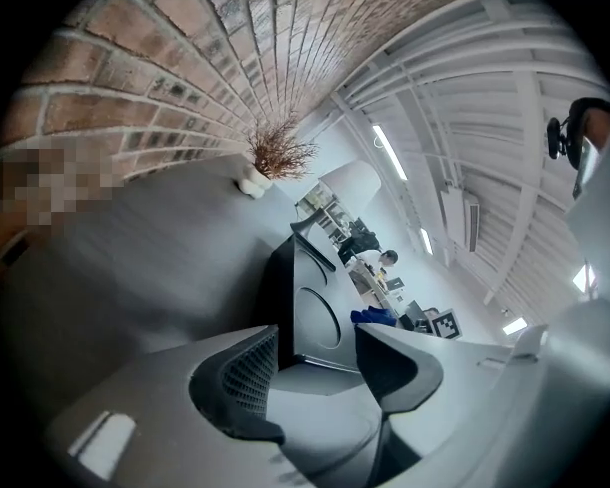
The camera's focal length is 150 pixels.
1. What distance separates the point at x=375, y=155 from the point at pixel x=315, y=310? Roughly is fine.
approximately 368 centimetres
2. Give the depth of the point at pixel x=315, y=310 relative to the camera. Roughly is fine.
approximately 18 centimetres
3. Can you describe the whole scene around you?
I'm looking through a fisheye view at a dark grey surface beside a brick wall, with a black item with round recesses near my gripper's jaws and a small pale vase of reddish-brown dried twigs further off. Beyond that is a room with a white beamed ceiling and bright lights, where a person in a white top is at a cluttered desk. The view is tilted, and part of another person with something black and round by their head shows at the right edge.
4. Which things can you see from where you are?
I can see a black item with round recesses, a pale vase of dried twigs, a white lampshade-like shape, something blue, a black-and-white square marker, a brick wall, ceiling lights and people.
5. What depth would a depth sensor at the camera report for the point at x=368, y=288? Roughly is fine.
approximately 203 centimetres
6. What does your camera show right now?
It shows my gripper's open jaws at a black item with round recesses on a dark grey surface, with a brick wall on one side and a workspace in the background.
